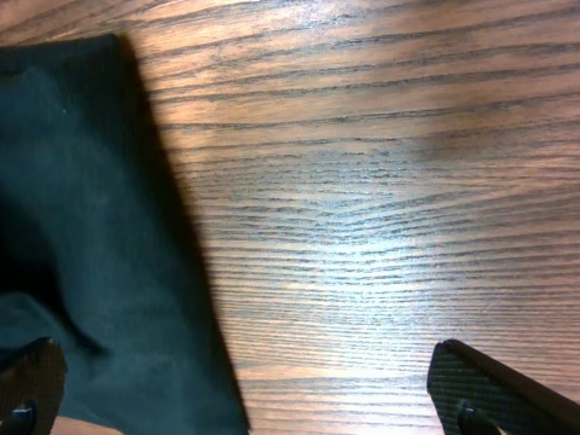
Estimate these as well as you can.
How far does the fabric at pixel [28, 237] sit to either side of the jaws? Report lengths in cm. Reply in plain English. Answer: 9.4 cm to the left to line up with the fabric at pixel [28, 237].
Checking: how far is the fabric at pixel [28, 237] from my camera right now? Report lengths in cm. Tell me briefly. Answer: 16.7 cm or so.
